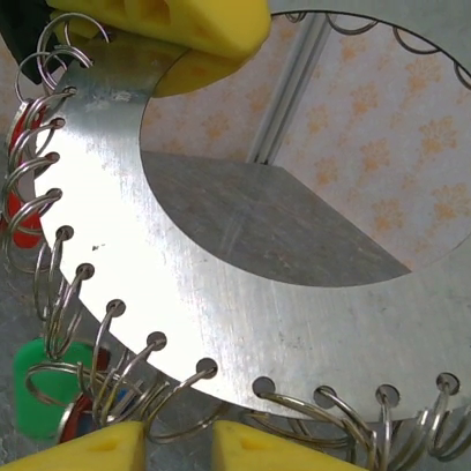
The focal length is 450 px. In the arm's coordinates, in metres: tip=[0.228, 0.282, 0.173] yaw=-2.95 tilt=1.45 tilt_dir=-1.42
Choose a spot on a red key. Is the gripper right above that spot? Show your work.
Red key: pixel (27, 223)
Going straight down, the gripper lands at: (181, 443)
Gap right in the image ≈ -0.046 m
Gap up in the image ≈ 0.043 m
Image right, in the arm's axes = (cos(yaw), sin(yaw)) = (cos(-2.95), sin(-2.95)) = (-0.982, -0.190)
Image up, in the arm's axes = (-sin(yaw), cos(yaw)) = (0.190, -0.982)
Move = gap right * image right + gap up * image up = -0.046 * (-0.982, -0.190) + 0.043 * (0.190, -0.982) = (0.053, -0.033) m
Target = tip + move = (0.228, 0.282) + (0.053, -0.033) = (0.281, 0.249) m
Distance to move = sqrt(0.053^2 + (-0.033)^2) = 0.062 m
Lined up (within 0.02 m)? 0.062 >= 0.02, so no
